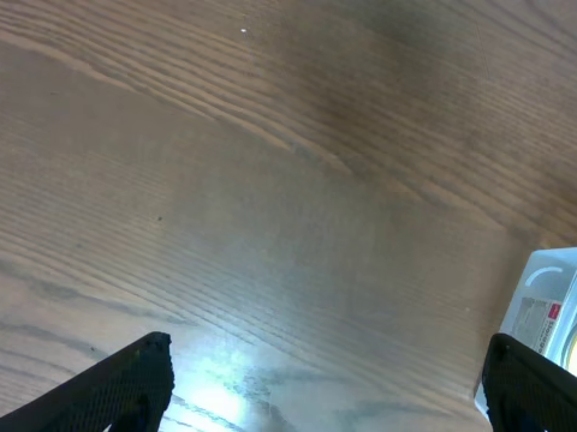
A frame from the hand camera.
The distance between the lens and the point at x=22, y=391 is 36.0 cm.
In terms of distance to the camera, between the point at x=539, y=397 and the point at x=242, y=359 the larger belongs to the point at x=242, y=359.
As far as I can tell, the point at x=476, y=342 is 35.5 cm from the camera.
From the viewpoint of this photo, the point at x=396, y=334 is 35.7 cm away.
The point at x=298, y=293 is at a depth of 36.1 cm.
Along the camera's viewing axis, the point at x=76, y=106 is 37.6 cm out.
